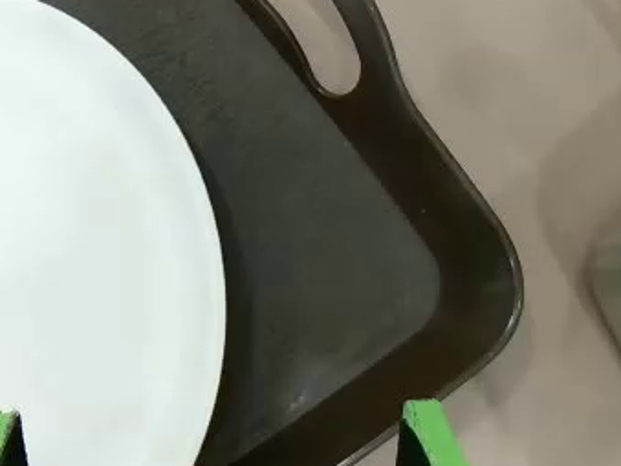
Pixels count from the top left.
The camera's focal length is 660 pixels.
Let me know the depth of the point at [552, 134].
A) 25.3 cm B) 44.6 cm
A
How far from the camera would you say the point at [442, 41] is?
A) 2.7 cm B) 5.7 cm C) 25.6 cm D) 12.1 cm
C
What's the distance to the point at [546, 213] from the camera position?
A) 25.0 cm B) 12.6 cm C) 17.8 cm D) 35.1 cm
A
Which would the camera see as farther away: the point at [87, 44] or the point at [559, 68]?
A) the point at [559, 68] B) the point at [87, 44]
A
For this image, determine the depth of the point at [37, 332].
A) 14.0 cm B) 22.6 cm C) 8.6 cm
B
